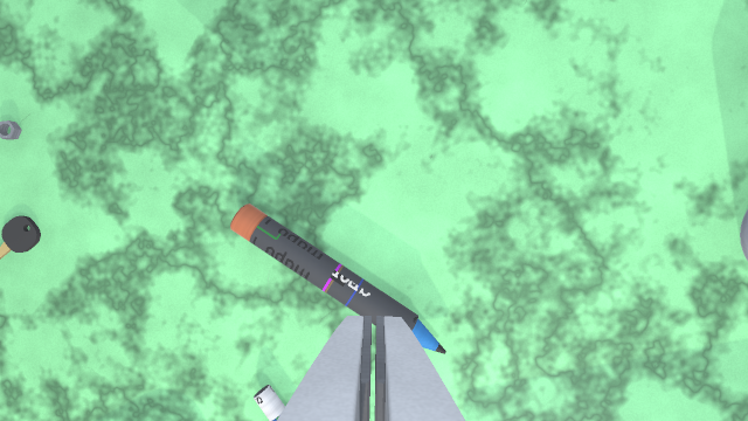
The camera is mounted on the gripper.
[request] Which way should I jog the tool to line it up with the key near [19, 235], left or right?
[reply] Left.
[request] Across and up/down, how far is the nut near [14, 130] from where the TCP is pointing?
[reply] 20 centimetres left and 5 centimetres up.
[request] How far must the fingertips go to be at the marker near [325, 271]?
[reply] About 11 centimetres.
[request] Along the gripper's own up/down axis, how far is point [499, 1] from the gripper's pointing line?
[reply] 11 centimetres up.
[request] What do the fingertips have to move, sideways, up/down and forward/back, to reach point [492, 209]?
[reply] 6 centimetres right, 1 centimetre up and 13 centimetres forward.
